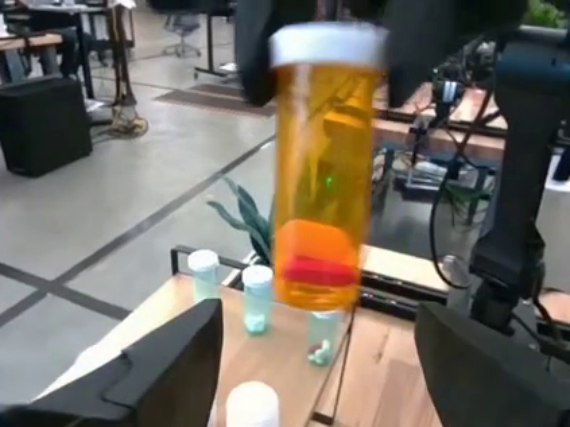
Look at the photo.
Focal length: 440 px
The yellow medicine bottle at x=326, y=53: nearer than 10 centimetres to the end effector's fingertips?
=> yes
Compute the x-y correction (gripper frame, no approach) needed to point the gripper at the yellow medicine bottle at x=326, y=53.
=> left: 0.1 centimetres, then up: 6.3 centimetres
